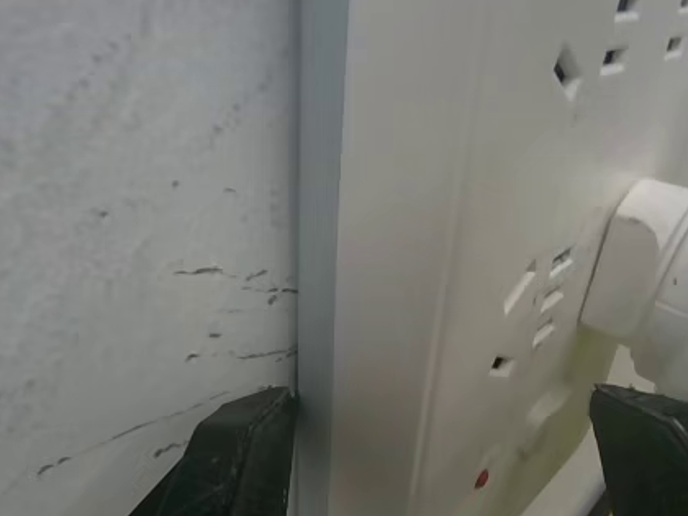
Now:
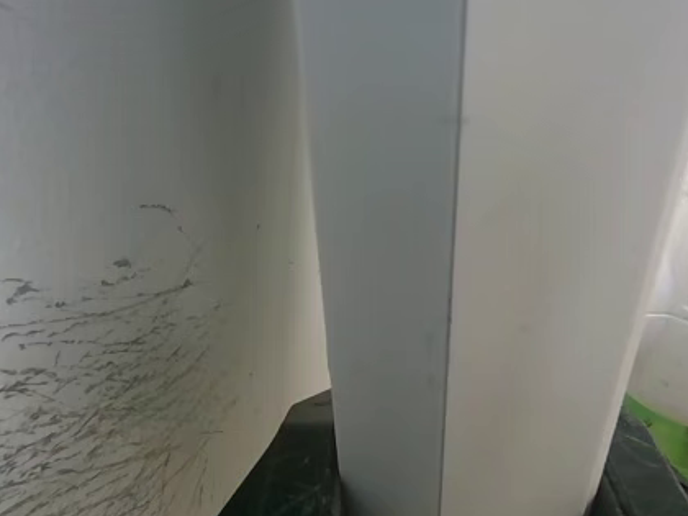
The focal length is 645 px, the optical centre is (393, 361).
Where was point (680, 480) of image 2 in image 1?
on the gripper
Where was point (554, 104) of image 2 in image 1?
out of view
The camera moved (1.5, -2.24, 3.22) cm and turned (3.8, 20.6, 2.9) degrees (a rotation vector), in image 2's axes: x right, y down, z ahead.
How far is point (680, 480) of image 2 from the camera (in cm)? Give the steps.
In image 1: it moves with the camera, so can't triangulate
Depth ≈ 6.7 cm
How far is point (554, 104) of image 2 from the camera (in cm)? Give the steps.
In image 1: out of view, so can't triangulate
Depth ≈ 4.9 cm
